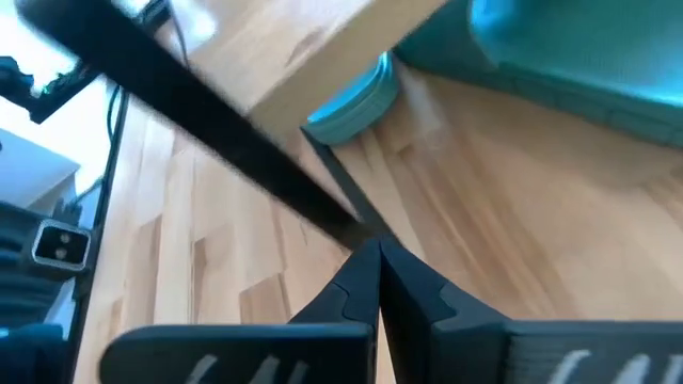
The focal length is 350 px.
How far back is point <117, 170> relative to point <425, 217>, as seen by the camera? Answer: ~8.6 in.
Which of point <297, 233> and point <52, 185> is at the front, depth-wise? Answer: Point <297, 233>.
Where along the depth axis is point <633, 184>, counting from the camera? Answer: ~6.3 in.
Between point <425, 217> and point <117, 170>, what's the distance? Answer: ~15.5 in.
